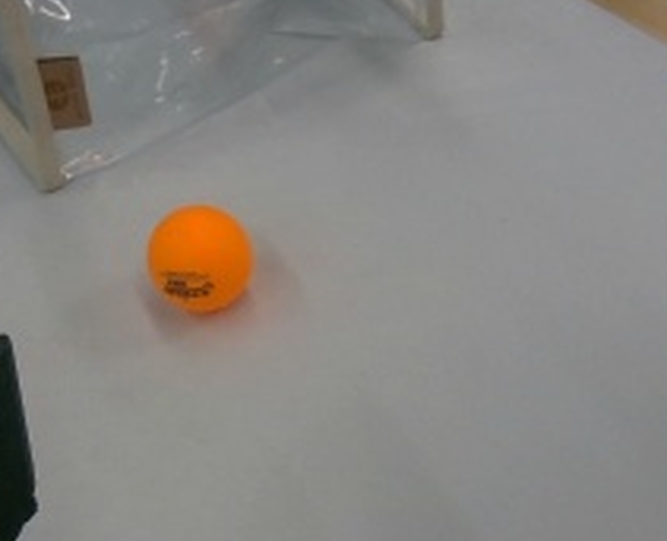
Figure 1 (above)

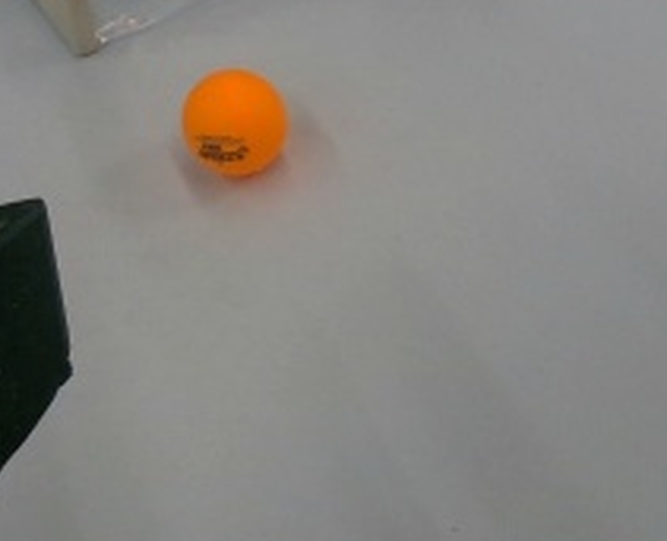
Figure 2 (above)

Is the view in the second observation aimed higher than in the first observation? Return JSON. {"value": "no"}
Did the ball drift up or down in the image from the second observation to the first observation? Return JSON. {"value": "down"}
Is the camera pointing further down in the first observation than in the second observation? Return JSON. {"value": "no"}
